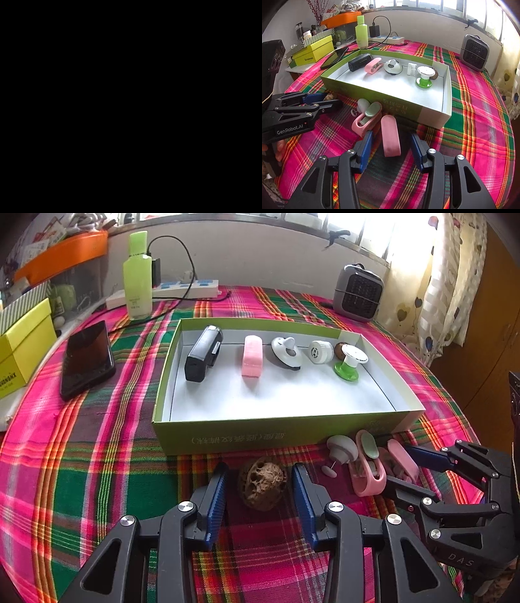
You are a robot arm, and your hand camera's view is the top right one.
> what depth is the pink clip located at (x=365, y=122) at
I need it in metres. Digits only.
0.121
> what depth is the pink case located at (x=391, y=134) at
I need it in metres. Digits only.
0.104
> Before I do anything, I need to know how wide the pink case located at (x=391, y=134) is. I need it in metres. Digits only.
0.018
